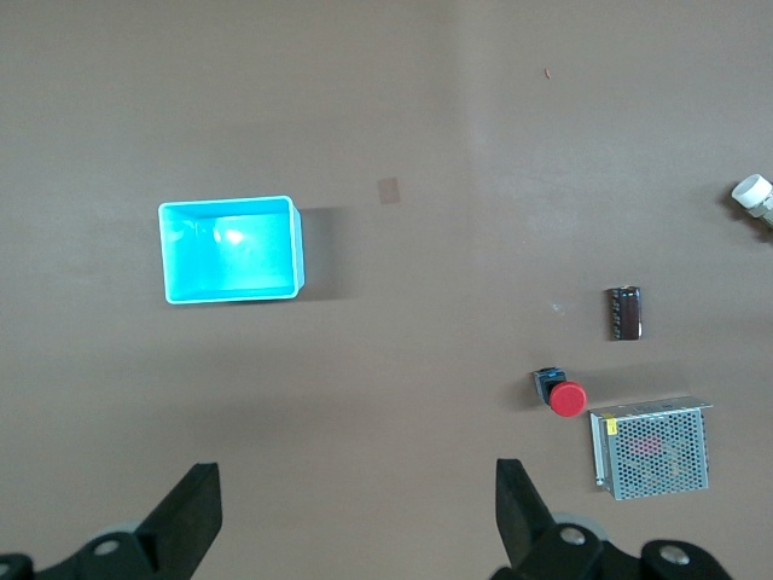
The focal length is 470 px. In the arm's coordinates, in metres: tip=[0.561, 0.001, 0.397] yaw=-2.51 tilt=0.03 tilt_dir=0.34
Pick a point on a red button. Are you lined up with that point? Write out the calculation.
Red button: at (568, 395)
Going straight down, the gripper lands at: (393, 320)
Gap right in the picture: about 0.187 m
Gap up in the picture: about -0.075 m
Picture right, in the arm's axes = (cos(yaw), sin(yaw)) = (cos(-2.51), sin(-2.51)) = (-0.807, -0.590)
Picture up, in the arm's axes = (-sin(yaw), cos(yaw)) = (0.590, -0.807)
Move = gap right * picture right + gap up * picture up = 0.187 * (-0.807, -0.590) + (-0.075) * (0.590, -0.807) = (-0.195, -0.050) m
New position = tip + move = (0.561, 0.001) + (-0.195, -0.050) = (0.366, -0.049) m
Distance to move = sqrt((-0.195)^2 + (-0.050)^2) = 0.201 m
Lined up (within 0.02 m)? 0.201 >= 0.02, so no
